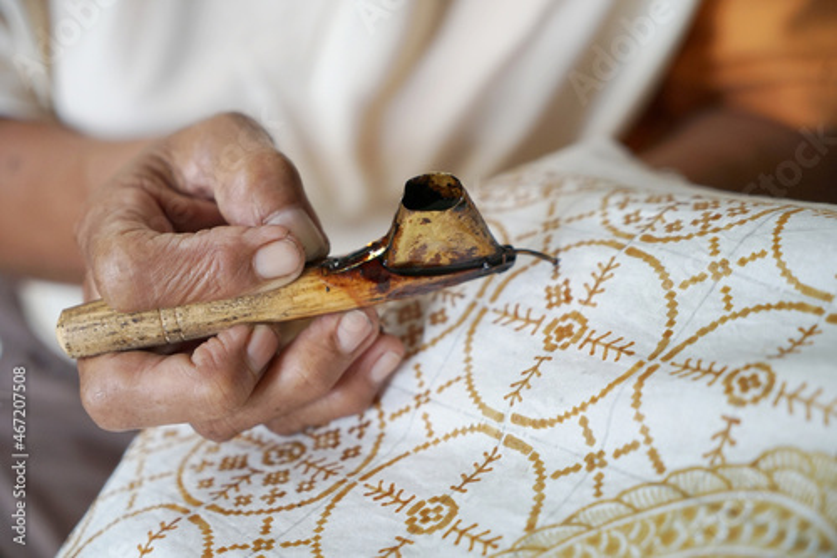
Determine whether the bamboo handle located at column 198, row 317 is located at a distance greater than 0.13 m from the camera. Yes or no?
yes

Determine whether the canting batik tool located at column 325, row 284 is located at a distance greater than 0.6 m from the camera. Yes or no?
no

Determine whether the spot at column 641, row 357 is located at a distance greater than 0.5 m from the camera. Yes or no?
no

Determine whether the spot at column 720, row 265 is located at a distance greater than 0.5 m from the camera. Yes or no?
no

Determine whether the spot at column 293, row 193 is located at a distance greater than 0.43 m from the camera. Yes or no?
no

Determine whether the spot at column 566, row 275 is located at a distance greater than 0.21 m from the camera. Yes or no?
yes

